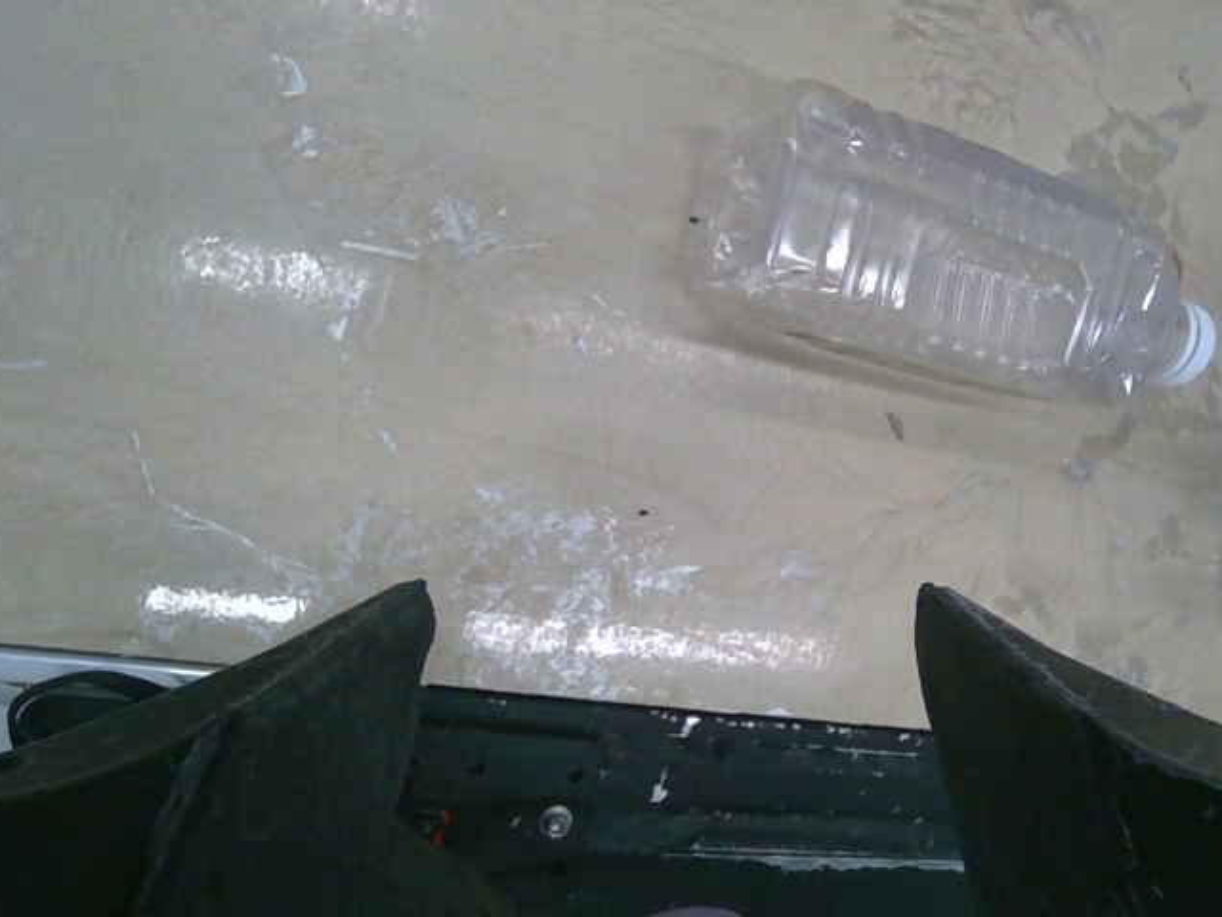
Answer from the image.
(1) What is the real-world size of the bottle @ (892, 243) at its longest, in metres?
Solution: 0.232 metres
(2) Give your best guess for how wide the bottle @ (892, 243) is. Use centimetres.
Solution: 8.7 centimetres
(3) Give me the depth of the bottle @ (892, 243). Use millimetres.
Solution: 280 millimetres
